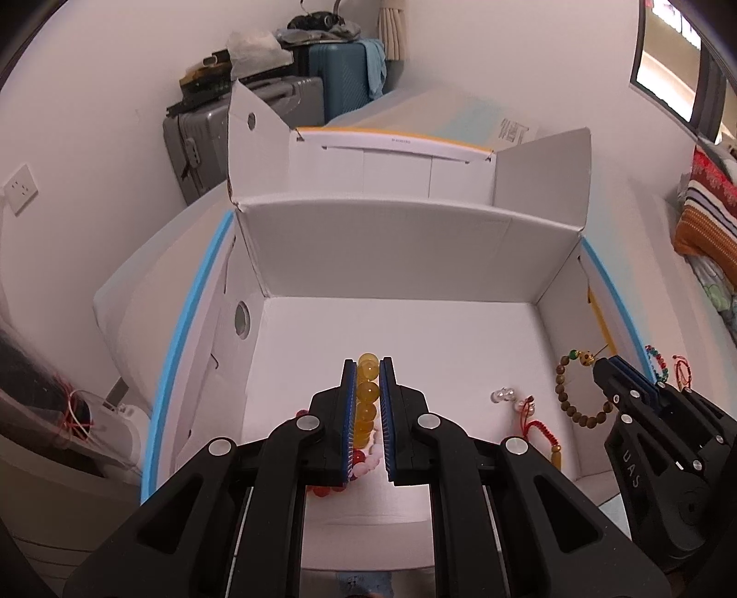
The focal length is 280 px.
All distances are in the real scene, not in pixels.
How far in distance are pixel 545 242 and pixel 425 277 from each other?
130mm

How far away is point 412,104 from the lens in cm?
74.8

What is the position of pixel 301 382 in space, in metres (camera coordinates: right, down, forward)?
(-0.058, 0.072, 0.243)

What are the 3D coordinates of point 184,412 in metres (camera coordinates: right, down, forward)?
(-0.104, 0.063, 0.128)

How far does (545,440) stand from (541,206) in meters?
0.274

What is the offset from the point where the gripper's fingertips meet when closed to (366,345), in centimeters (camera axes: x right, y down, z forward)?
(0.1, 0.7, 13.8)

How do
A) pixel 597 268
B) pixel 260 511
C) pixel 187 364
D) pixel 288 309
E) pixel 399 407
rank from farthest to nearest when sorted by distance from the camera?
pixel 288 309, pixel 597 268, pixel 187 364, pixel 399 407, pixel 260 511

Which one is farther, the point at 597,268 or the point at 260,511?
the point at 597,268

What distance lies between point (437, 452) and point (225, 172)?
70.3 centimetres

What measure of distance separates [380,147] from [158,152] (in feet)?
2.133

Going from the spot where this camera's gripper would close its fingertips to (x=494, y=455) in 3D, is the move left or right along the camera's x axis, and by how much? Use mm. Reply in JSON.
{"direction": "right", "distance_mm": 37}

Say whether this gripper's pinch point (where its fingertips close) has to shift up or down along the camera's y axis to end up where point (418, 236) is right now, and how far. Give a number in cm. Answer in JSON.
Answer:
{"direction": "up", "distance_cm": 9.2}

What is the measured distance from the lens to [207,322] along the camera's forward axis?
0.162 metres

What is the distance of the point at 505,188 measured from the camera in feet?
1.266

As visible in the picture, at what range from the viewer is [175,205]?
694mm

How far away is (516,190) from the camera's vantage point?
0.354 metres

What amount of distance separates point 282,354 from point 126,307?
0.833ft

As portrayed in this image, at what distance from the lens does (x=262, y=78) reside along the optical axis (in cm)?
57.7

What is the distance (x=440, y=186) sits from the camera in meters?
0.418

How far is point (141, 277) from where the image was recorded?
32.1cm

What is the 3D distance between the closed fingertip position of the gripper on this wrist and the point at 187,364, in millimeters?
102

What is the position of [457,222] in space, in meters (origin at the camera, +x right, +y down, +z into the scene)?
(0.077, -0.067, 0.224)

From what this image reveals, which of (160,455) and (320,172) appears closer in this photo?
(160,455)

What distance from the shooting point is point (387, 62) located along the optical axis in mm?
896

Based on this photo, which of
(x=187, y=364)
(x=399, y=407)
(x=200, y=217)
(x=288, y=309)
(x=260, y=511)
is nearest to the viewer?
(x=260, y=511)

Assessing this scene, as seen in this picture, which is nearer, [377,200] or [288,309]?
[377,200]

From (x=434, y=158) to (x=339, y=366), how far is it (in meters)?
0.351
